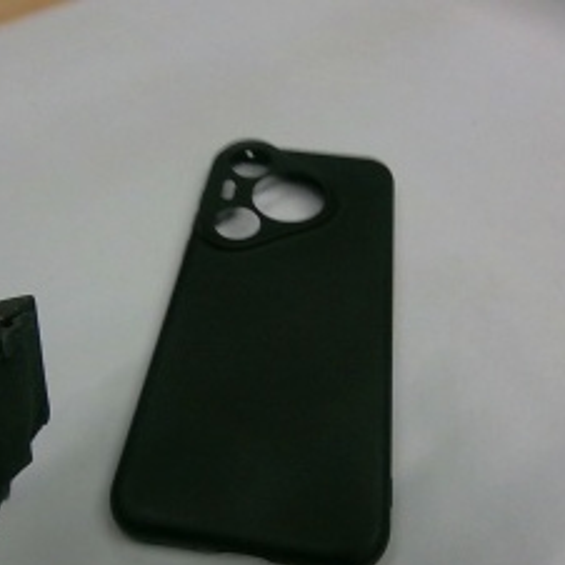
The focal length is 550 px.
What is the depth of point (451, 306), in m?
0.198
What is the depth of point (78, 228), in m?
0.220
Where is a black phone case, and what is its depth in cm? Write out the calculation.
Pixel: (268, 363)
Endpoints: (161, 333), (390, 373)
Apparent size = √((390 − 161)² + (373 − 333)²) = 232 px
True size ≈ 7.5 cm
Depth = focal length × true size ÷ apparent size = 550 × 7.5 ÷ 232 = 17.8 cm
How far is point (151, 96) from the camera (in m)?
0.276
